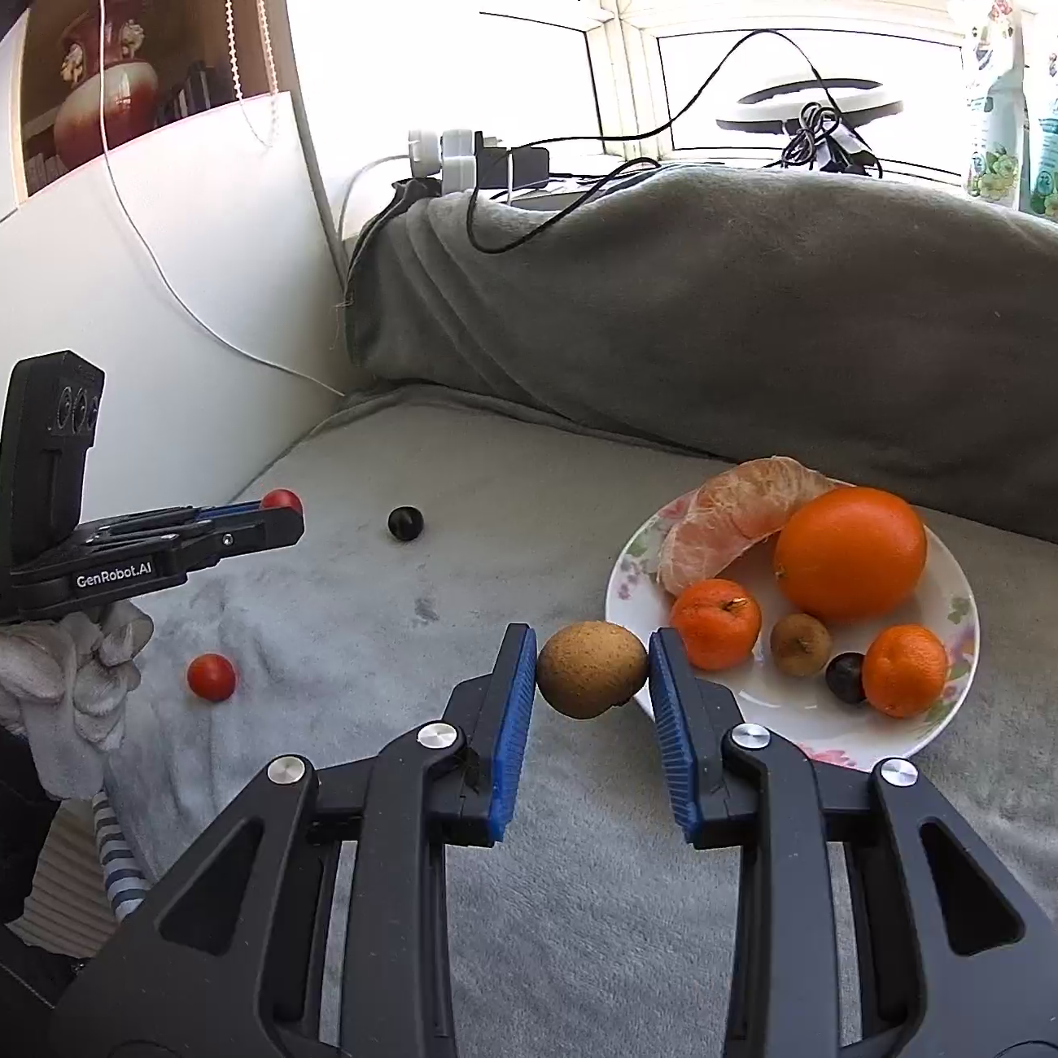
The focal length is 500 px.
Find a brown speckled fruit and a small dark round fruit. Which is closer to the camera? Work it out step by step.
Brown speckled fruit: pixel (594, 662), depth ≈ 11.1 cm
Small dark round fruit: pixel (843, 674), depth ≈ 18.6 cm
Comparison: 11.1 < 18.6
Closer to the camera: brown speckled fruit
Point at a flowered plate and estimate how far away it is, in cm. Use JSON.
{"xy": [838, 732], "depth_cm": 17.1}
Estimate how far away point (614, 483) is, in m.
0.341
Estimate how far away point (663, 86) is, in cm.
76.2
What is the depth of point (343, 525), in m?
0.354
